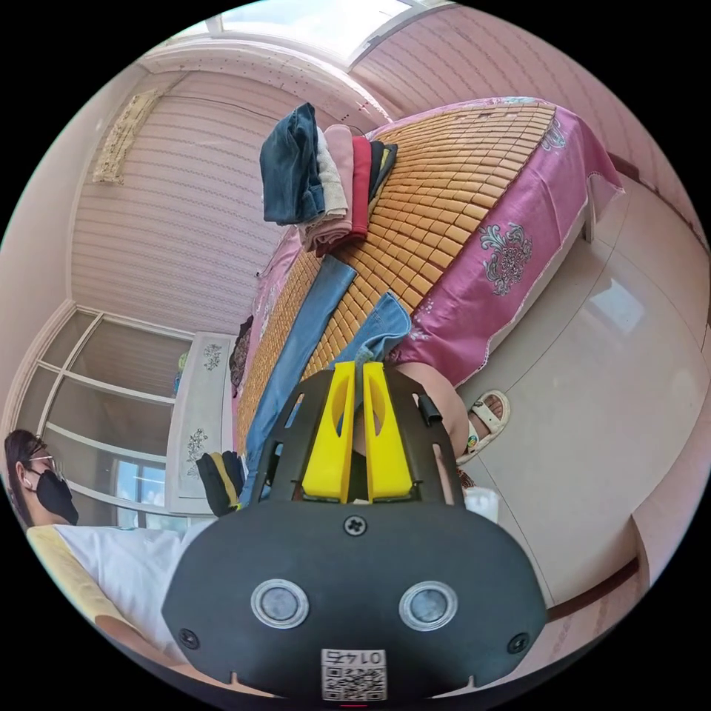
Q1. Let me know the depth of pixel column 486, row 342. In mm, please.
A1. 393 mm.

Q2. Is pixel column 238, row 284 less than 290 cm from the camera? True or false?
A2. True.

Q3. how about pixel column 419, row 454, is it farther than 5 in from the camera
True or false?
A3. False.

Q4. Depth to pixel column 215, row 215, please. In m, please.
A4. 1.257 m.

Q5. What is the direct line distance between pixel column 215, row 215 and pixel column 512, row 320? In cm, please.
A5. 213.6 cm.

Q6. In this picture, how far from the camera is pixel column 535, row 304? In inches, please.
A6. 20.0 in.

